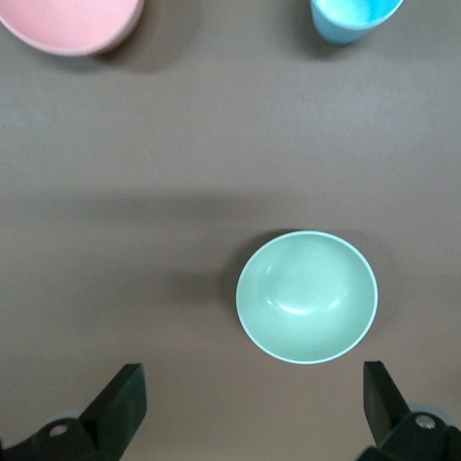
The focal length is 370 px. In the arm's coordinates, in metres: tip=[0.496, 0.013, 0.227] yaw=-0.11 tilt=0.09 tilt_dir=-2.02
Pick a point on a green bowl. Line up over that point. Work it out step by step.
Green bowl: at (306, 288)
Spot straight below the gripper: (273, 249)
Offset right in the picture ≈ 0.034 m
Offset up in the picture ≈ -0.047 m
Picture right, in the arm's axes = (cos(yaw), sin(yaw)) = (cos(-0.11), sin(-0.11)) = (0.994, -0.110)
Picture up, in the arm's axes = (-sin(yaw), cos(yaw)) = (0.110, 0.994)
Move = offset right · picture right + offset up · picture up = 0.034 · (0.994, -0.110) + (-0.047) · (0.110, 0.994) = (0.029, -0.050) m
New position = tip + move = (0.496, 0.013) + (0.029, -0.050) = (0.525, -0.037) m
Distance to move = √(0.029² + (-0.050)²) = 0.058 m
Already lined up (within 0.02 m)? 0.058 ≥ 0.02, so no
